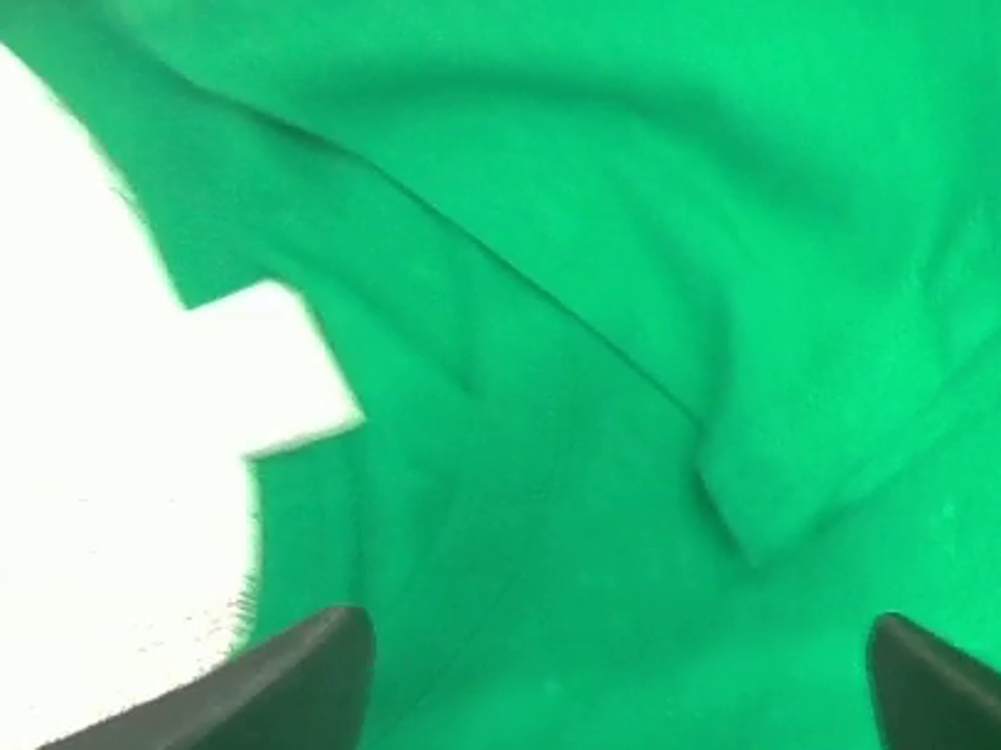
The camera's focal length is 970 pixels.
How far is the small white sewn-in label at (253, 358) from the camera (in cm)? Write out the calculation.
Physical span ≈ 3.6 cm
Endpoints: (222, 299), (299, 445)
Apparent span = √((299 - 222)² + (445 - 299)²) = 165 px
Depth = focal length × physical span / apparent span = 970 × 3.6 / 165 = 21.2 cm
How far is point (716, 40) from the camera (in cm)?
18.6
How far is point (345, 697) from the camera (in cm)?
14.4
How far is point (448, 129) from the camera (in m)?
0.195
